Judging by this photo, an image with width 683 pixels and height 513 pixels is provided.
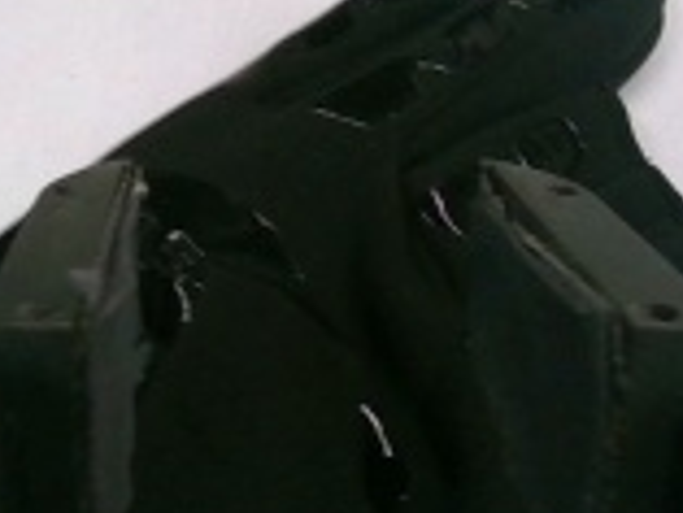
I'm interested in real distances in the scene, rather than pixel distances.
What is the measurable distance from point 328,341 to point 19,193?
65 millimetres

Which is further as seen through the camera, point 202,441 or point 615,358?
point 202,441

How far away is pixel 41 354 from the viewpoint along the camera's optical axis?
7.0 centimetres

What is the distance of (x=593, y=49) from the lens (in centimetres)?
18.5

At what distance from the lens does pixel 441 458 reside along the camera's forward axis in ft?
0.473

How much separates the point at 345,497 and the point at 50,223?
7.0 cm

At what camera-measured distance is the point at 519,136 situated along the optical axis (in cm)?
17.7

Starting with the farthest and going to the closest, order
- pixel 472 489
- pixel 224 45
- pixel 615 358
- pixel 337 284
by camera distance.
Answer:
pixel 224 45 → pixel 337 284 → pixel 472 489 → pixel 615 358

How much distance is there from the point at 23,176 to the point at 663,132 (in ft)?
0.395

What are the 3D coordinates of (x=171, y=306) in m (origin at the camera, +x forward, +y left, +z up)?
(0.159, 0.029, -0.008)

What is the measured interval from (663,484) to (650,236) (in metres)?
0.099

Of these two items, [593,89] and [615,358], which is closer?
[615,358]

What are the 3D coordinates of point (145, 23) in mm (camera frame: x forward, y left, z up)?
(191, 41, 48)

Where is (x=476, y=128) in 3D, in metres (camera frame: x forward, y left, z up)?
(0.178, -0.024, 0.024)

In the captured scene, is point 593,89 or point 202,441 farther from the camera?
point 593,89

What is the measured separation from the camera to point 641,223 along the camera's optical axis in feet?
0.562

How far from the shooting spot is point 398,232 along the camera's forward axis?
166 mm

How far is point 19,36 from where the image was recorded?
18.8 centimetres

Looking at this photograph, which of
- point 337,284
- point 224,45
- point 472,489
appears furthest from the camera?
point 224,45

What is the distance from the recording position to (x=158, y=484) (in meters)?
0.138

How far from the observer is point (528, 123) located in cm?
17.9

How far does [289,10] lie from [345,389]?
8.3cm
